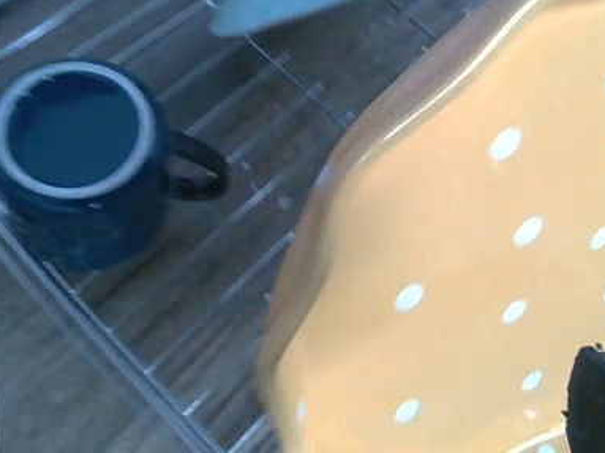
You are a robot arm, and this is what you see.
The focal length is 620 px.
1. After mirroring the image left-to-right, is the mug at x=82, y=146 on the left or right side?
right
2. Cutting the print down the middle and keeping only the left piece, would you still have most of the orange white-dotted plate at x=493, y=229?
no
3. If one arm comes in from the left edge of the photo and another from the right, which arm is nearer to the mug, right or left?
left
